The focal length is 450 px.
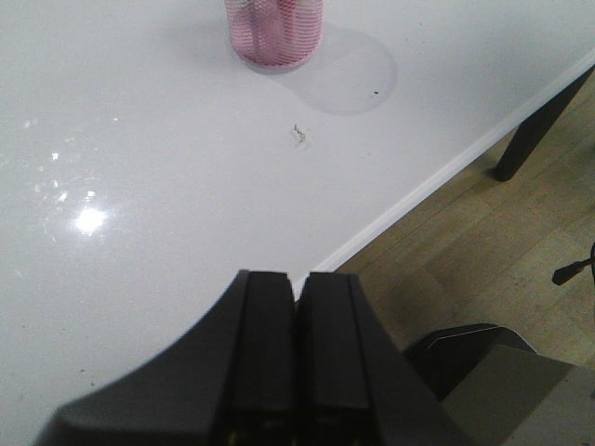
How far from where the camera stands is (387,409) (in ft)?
0.227

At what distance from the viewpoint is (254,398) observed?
7.1 centimetres

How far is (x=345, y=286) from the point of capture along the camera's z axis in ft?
0.354

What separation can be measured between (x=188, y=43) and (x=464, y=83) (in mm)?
240

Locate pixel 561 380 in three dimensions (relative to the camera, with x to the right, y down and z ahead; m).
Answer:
(0.359, 0.243, 0.625)

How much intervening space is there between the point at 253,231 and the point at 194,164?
0.073m

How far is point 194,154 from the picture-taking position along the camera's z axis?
1.175 feet

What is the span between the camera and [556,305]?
1042 mm

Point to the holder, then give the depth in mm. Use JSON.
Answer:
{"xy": [274, 32], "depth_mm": 354}

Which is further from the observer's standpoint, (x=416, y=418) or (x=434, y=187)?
(x=434, y=187)

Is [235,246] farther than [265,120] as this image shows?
No

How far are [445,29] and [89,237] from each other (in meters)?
0.343

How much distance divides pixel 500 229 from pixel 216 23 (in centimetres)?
93.2

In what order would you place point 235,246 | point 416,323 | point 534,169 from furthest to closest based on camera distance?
point 534,169 → point 416,323 → point 235,246

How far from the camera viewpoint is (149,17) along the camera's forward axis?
16.32 inches

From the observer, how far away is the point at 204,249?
32.7 cm

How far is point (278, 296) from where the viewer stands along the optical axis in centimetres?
10.3

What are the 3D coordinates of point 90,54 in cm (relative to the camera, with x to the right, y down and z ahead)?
(-17.9, -12.8, 39.7)
